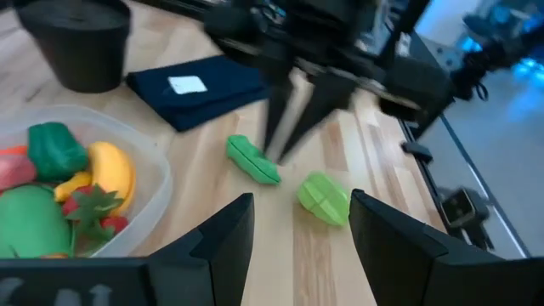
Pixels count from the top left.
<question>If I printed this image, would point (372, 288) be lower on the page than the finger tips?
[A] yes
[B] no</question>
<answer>A</answer>
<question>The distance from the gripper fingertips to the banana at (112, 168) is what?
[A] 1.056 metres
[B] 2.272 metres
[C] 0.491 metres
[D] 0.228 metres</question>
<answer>D</answer>
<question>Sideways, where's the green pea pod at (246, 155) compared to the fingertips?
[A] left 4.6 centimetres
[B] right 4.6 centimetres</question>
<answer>A</answer>
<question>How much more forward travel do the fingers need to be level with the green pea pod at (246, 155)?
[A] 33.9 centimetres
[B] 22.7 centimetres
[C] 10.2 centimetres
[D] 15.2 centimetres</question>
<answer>B</answer>
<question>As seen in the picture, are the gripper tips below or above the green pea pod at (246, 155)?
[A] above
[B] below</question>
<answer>B</answer>
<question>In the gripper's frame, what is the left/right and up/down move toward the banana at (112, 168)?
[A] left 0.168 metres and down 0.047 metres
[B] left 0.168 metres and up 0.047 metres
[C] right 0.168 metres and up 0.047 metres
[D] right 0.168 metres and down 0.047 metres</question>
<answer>A</answer>
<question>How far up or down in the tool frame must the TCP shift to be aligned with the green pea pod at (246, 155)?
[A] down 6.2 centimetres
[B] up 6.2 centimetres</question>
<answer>A</answer>
